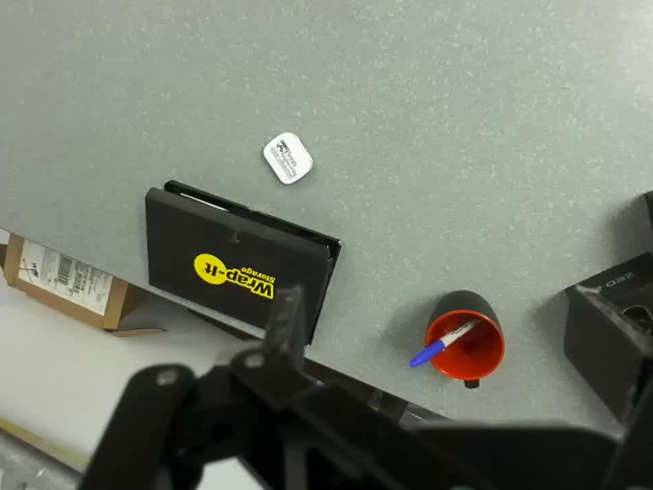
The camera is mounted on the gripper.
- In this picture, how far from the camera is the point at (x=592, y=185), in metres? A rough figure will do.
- Roughly 0.56 m.
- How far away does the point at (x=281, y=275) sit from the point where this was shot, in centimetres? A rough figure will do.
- I'd say 65 cm.
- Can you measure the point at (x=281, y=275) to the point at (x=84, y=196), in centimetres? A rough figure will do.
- Estimated: 34 cm.
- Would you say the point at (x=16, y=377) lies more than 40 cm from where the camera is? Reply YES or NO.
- YES
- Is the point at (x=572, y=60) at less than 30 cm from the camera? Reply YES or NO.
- NO
